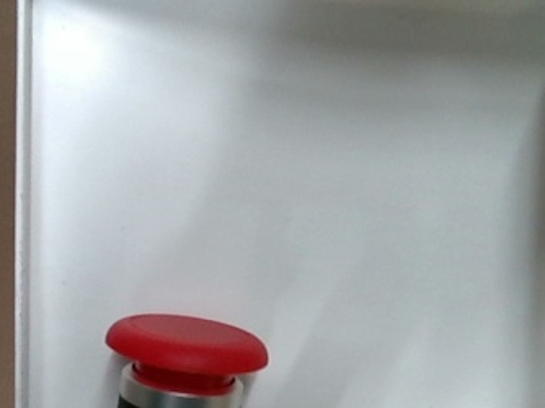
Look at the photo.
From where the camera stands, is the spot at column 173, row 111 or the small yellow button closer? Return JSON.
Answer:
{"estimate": null}
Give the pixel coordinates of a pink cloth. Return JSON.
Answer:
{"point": null}
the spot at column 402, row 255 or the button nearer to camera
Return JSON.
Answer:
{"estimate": "button"}
